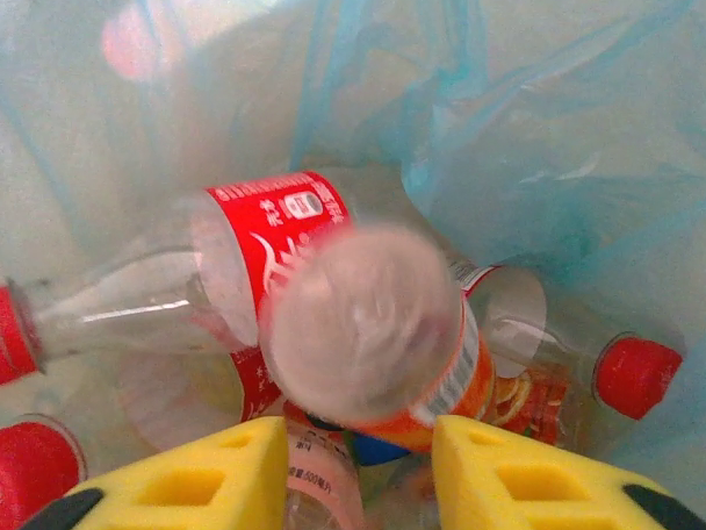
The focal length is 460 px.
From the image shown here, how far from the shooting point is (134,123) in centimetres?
19.2

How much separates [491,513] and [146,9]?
202 millimetres

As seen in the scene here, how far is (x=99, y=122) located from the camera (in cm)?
18.6

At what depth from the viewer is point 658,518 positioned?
55mm

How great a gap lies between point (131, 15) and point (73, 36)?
23 millimetres

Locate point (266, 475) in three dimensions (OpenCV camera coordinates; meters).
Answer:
(-0.014, 0.035, 0.075)

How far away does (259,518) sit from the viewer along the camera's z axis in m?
0.070

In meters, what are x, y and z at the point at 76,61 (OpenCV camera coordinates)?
(-0.107, -0.079, 0.175)

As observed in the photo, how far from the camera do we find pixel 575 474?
6.6cm

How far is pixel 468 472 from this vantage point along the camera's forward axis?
0.221 ft

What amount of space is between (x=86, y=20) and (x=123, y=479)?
17.4 centimetres

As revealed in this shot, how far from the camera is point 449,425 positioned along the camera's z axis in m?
0.083

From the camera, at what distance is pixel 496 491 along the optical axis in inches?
2.44

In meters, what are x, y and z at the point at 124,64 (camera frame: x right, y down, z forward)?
(-0.092, -0.081, 0.184)

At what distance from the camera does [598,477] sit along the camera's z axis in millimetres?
65
